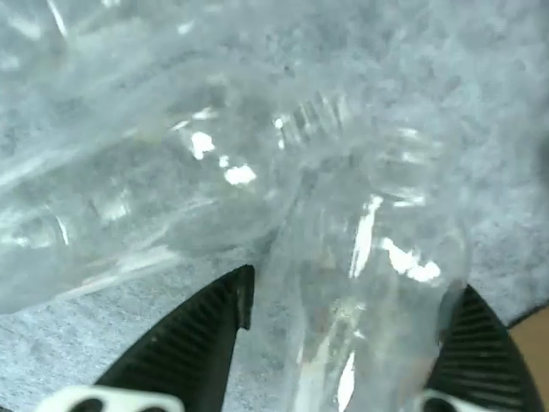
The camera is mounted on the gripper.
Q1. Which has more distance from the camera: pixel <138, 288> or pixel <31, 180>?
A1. pixel <138, 288>

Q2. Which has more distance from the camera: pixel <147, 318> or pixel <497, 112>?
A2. pixel <147, 318>

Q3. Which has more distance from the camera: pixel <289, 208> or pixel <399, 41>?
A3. pixel <289, 208>

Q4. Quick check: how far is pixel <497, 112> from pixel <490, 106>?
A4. 3 mm

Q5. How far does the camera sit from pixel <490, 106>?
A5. 97 mm

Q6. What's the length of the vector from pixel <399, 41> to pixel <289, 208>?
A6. 52 mm

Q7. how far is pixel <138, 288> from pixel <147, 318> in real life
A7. 17 mm

